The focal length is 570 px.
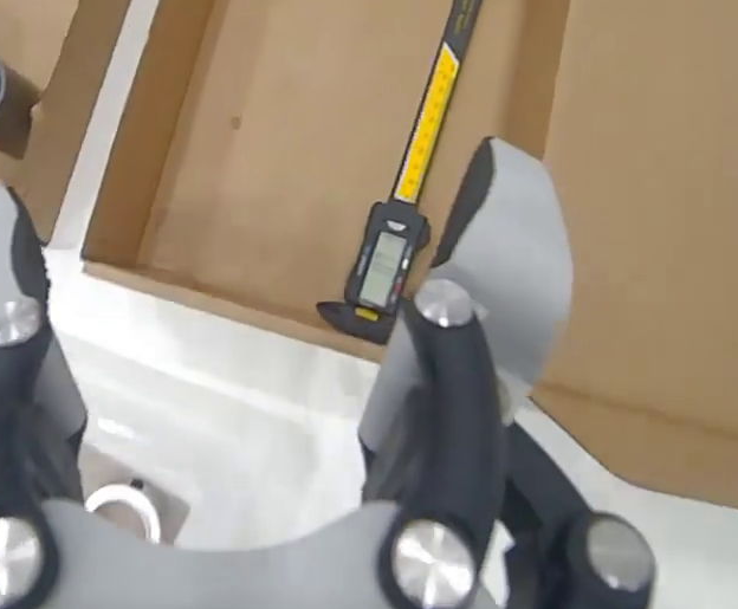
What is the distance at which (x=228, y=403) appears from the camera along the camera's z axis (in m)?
0.339

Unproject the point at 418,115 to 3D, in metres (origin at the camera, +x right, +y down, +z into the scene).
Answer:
(0.032, -0.113, 0.343)

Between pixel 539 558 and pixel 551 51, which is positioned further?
pixel 551 51

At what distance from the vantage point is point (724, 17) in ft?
1.020

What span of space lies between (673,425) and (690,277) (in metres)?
0.068

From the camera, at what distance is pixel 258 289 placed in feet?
1.117

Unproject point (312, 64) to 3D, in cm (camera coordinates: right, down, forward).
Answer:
(-3.1, -15.1, 34.5)

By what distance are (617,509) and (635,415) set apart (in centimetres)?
7.8

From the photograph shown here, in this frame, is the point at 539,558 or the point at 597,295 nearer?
the point at 539,558

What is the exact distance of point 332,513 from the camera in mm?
340

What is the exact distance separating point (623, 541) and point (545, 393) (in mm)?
194

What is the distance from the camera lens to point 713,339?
30.8 cm

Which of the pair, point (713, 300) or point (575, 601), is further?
point (713, 300)

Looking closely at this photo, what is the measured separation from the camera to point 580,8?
28.6 centimetres

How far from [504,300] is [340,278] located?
247 millimetres

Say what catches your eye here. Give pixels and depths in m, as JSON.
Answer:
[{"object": "caliper", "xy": [422, 136], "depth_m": 0.340}]

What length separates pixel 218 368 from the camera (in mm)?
339

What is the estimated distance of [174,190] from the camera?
339mm
